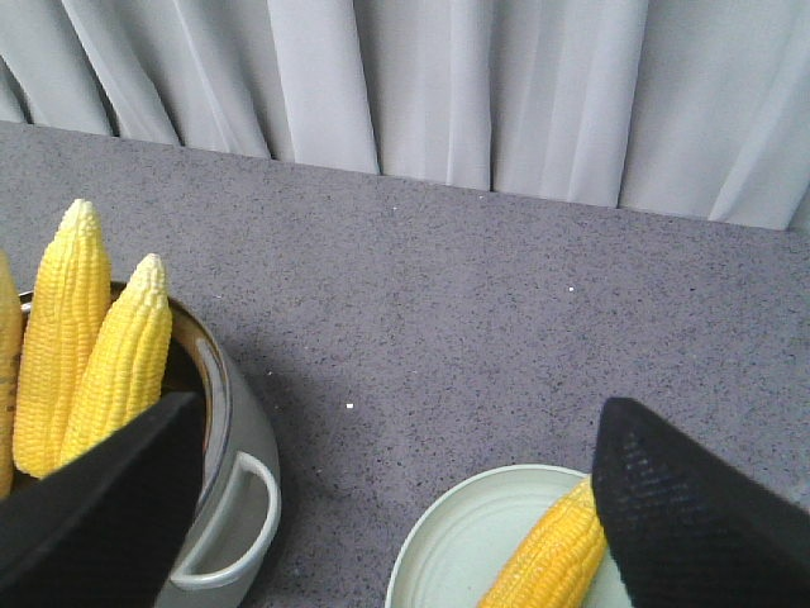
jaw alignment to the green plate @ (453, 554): right by 3.5 cm, then down by 25.1 cm
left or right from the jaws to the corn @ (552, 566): right
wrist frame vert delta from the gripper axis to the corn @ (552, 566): down by 21.9 cm
